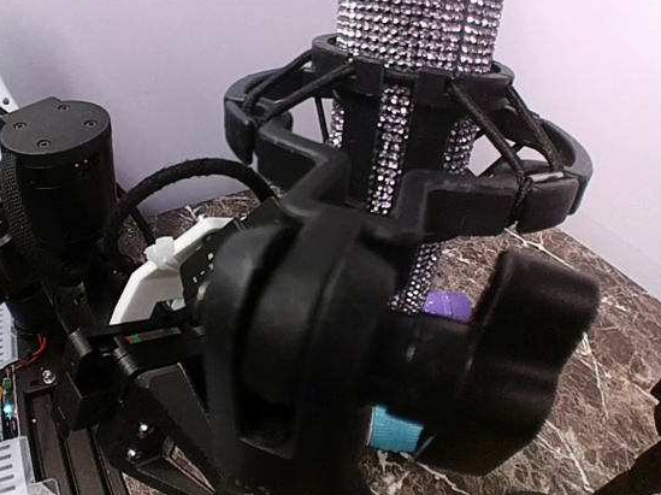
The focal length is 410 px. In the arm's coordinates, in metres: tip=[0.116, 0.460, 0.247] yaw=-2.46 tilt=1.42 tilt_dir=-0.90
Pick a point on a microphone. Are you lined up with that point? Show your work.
Microphone: pixel (423, 11)
Spot straight below the gripper: below the image
Offset right in the image ≈ 0.026 m
Offset up in the image ≈ 0.045 m
Image right, in the arm's axes = (cos(yaw), sin(yaw)) = (cos(-2.46), sin(-2.46)) = (-0.777, -0.630)
Image up, in the arm's axes = (-sin(yaw), cos(yaw)) = (0.630, -0.777)
Move = offset right × image right + offset up × image up = 0.026 × (-0.777, -0.630) + 0.045 × (0.630, -0.777) = (0.008, -0.051) m
New position = tip + move = (0.116, 0.460) + (0.008, -0.051) = (0.124, 0.409) m
Length of the move = √(0.008² + (-0.051)²) = 0.052 m
Lined up (within 0.02 m)? 0.052 ≥ 0.02, so no
